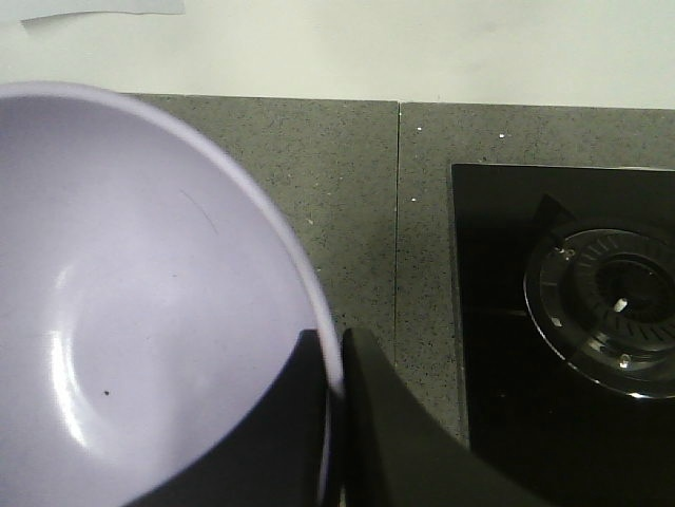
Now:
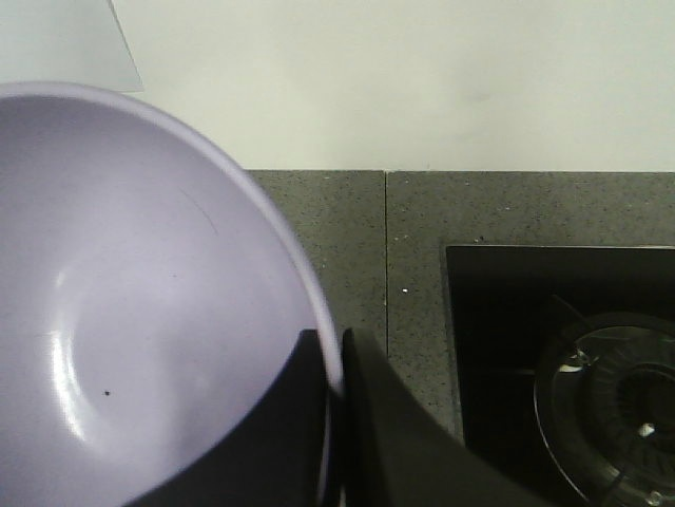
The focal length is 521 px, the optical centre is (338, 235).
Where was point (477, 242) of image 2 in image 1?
[480, 161]
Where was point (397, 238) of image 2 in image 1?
[408, 157]
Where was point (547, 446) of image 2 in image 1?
[534, 320]
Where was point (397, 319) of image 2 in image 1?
[405, 222]
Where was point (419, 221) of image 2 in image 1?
[428, 144]
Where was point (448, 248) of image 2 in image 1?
[454, 166]
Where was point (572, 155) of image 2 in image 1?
[569, 89]
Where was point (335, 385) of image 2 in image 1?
on the gripper
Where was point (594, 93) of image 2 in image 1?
[591, 26]
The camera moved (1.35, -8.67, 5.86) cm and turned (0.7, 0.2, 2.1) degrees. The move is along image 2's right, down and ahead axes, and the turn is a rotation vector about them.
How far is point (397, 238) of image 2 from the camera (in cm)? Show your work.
Same point in image 1: (408, 157)
Lens distortion: small
Corrected for the turn = (408, 157) rotated by (-0.7, -0.2, -2.1) degrees = (403, 161)
Disparity in y = 161 - 238 = -77 px
Pixels from centre = 161 - 235 = -74 px
Depth = (focal length · move down - pixels from centre · move ahead) / disparity = (521 · (-8.67) - (-74) · 5.86) / (-77) = (-4517.07 - (-433.64)) / (-77) = -4083.43 / (-77) = 53.0 cm
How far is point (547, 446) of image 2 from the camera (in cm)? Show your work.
Same point in image 1: (534, 320)
Lens distortion: small
Corrected for the turn = (534, 320) rotated by (-0.7, -0.2, -2.1) degrees = (535, 319)
Disparity in y = 319 - 446 = -127 px
Pixels from centre = 319 - 235 = 84 px
Depth = (focal length · move down - pixels from centre · move ahead) / disparity = (521 · (-8.67) - 84 · 5.86) / (-127) = (-4517.07 - 492.24) / (-127) = -5009.31 / (-127) = 39.4 cm
